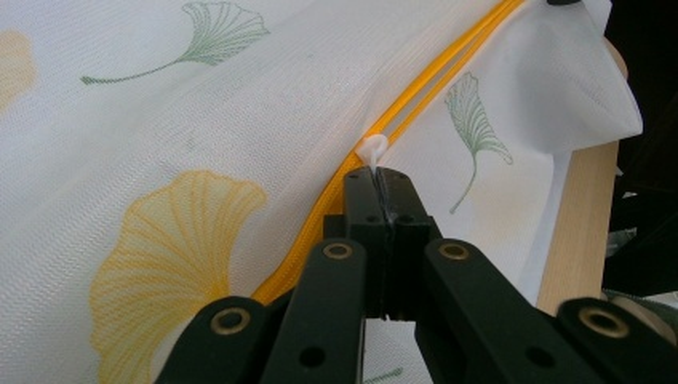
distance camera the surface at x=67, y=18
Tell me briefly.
11.3 centimeters, roughly.

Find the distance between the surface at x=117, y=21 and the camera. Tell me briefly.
Approximately 11.9 centimeters.

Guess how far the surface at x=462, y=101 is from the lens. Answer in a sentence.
Its depth is about 18.0 centimeters.

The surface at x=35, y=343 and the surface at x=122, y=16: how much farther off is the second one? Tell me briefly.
3.3 centimeters.

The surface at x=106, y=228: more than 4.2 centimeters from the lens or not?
Yes

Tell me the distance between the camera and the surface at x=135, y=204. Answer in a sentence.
I'd estimate 10.5 centimeters.

